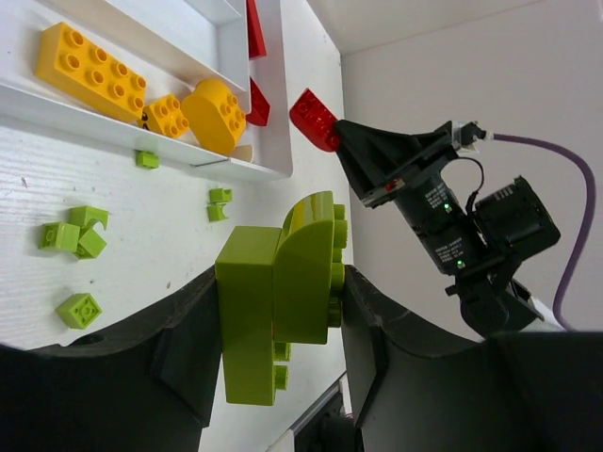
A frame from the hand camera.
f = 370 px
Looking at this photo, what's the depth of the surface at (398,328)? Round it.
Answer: 8 cm
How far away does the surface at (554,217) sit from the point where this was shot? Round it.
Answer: 71 cm
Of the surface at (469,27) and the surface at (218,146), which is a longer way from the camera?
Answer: The surface at (469,27)
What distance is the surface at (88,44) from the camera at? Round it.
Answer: 23 cm
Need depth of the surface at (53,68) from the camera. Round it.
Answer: 21 cm
